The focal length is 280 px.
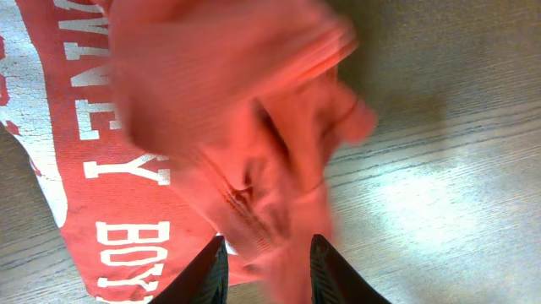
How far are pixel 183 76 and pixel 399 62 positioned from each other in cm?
16.2

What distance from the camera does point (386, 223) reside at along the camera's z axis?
25.1cm

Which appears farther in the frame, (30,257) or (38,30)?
(30,257)

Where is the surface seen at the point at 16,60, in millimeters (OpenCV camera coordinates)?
(-119, -43, 127)

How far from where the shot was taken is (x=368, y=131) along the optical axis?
220mm

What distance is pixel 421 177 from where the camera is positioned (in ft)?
0.800

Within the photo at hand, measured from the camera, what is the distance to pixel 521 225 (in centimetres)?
28.8

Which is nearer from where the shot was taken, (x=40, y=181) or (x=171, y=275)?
(x=40, y=181)

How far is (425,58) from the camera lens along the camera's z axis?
0.696 ft

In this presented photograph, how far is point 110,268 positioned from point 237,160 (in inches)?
4.24

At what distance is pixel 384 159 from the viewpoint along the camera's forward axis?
0.758ft

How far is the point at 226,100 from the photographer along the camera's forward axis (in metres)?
0.146

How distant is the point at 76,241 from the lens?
0.527ft

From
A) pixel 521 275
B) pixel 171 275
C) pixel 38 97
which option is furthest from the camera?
pixel 521 275

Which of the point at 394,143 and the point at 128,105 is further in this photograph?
the point at 394,143

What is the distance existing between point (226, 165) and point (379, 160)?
0.139 meters

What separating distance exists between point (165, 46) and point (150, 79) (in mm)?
18

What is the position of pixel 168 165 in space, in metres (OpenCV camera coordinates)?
(-0.052, 0.007, 0.139)

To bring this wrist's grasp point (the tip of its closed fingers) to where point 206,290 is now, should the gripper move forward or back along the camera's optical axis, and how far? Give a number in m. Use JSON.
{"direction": "back", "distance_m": 0.028}

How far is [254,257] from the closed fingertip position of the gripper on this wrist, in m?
0.089

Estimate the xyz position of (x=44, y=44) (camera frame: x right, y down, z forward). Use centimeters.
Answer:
(-10.7, -5.1, 12.8)

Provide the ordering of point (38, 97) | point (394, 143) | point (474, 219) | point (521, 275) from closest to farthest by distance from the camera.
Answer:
point (38, 97), point (394, 143), point (474, 219), point (521, 275)

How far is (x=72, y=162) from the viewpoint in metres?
0.133

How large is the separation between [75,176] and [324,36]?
0.513 feet

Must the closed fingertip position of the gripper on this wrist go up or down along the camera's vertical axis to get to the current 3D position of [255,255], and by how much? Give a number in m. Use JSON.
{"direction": "down", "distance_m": 0.032}

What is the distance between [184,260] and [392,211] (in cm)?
18.2

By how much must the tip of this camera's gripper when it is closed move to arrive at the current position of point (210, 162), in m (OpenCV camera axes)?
(-0.032, -0.029, 0.053)
